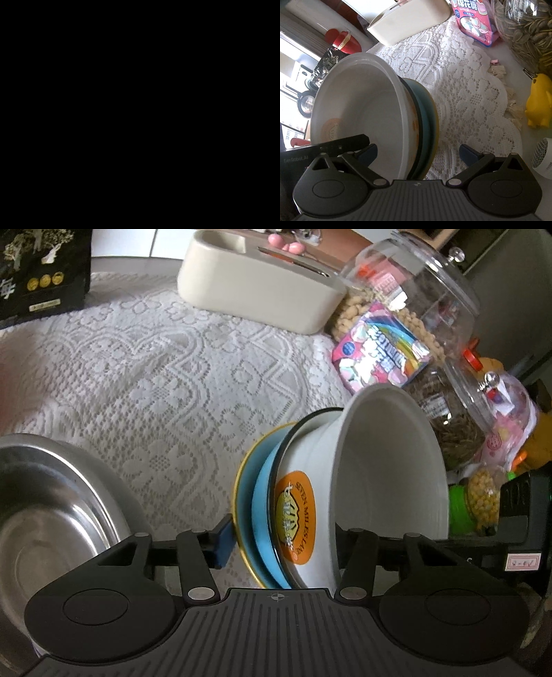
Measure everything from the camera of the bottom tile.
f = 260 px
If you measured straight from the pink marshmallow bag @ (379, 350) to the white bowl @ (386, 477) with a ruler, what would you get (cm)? 23.4 cm.
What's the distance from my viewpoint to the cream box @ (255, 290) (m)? 0.295 m.
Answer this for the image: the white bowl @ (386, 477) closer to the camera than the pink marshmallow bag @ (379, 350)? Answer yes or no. Yes.
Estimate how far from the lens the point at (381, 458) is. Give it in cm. 18.0 cm.
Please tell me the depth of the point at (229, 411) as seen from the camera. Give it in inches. 10.2 in.
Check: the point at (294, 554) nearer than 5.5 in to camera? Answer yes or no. Yes.
